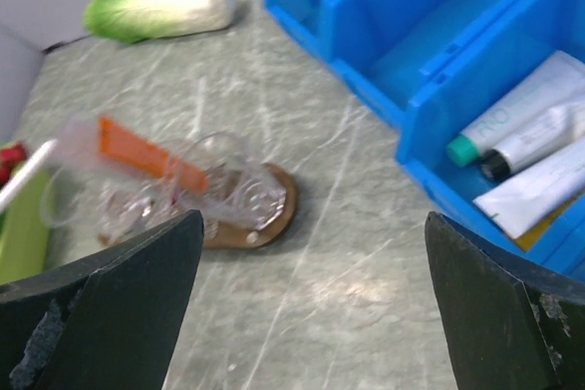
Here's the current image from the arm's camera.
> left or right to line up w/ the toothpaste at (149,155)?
Left for the toothpaste at (149,155).
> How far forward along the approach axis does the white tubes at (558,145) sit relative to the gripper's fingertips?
It's 16.6 cm.
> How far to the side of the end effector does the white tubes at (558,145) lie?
For the white tubes at (558,145): 21.5 cm right.
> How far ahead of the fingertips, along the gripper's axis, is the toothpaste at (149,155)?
18.3 cm or so.
